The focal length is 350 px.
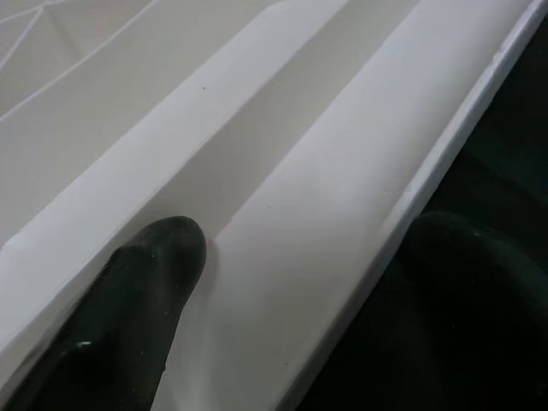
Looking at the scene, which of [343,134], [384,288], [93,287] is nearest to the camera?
[93,287]

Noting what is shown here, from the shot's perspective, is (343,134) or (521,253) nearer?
(521,253)

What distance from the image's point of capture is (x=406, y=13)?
165 millimetres

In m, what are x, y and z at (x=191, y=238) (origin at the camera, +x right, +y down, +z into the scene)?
(-0.024, 0.009, 0.097)

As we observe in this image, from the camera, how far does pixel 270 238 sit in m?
0.11

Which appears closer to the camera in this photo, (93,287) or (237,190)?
(93,287)

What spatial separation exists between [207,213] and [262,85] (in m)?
0.05

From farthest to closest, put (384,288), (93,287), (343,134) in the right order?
(343,134), (384,288), (93,287)

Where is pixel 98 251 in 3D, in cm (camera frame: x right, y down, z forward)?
(-4.9, 1.3, 9.4)

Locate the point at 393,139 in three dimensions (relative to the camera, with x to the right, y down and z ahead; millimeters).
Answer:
(41, -23, 123)

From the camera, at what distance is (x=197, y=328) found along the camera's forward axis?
0.10m

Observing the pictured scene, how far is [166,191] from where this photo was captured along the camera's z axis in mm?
110

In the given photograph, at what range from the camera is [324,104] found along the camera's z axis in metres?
0.14

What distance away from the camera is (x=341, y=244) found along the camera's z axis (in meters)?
0.10

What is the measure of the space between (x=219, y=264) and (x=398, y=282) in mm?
54

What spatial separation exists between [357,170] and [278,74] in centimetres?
4.7

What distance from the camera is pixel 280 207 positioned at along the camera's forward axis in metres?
0.12

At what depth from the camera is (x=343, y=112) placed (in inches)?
5.43

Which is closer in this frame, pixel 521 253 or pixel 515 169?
pixel 521 253

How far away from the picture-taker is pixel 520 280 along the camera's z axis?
62 mm

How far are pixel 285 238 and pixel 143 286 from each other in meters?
0.06

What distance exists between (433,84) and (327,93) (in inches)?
1.58

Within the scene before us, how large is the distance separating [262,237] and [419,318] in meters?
0.05
